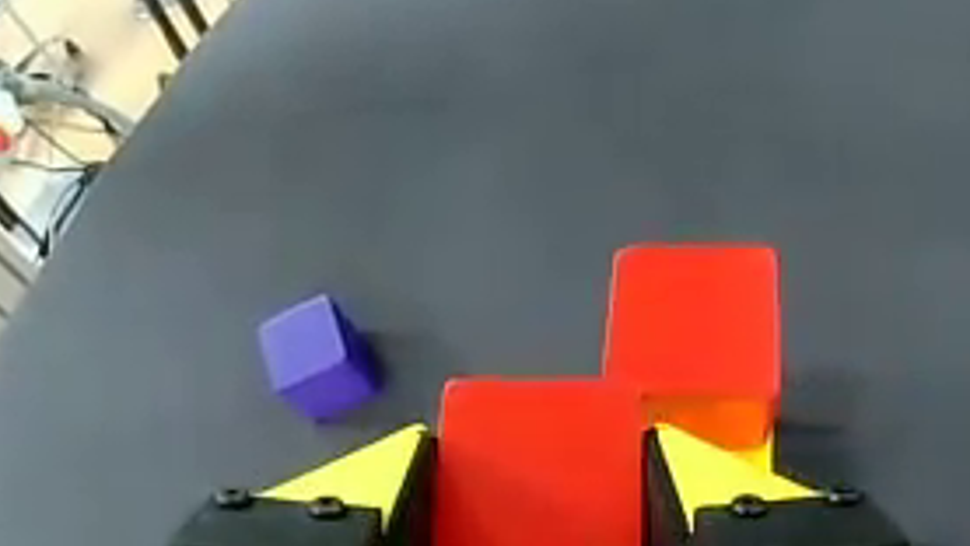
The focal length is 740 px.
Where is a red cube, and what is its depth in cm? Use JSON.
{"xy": [695, 323], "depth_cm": 12.5}
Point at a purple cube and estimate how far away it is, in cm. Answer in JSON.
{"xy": [320, 365], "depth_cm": 23.6}
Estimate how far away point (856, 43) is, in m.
0.329
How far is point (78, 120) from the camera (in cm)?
179.0
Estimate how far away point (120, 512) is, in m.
0.236
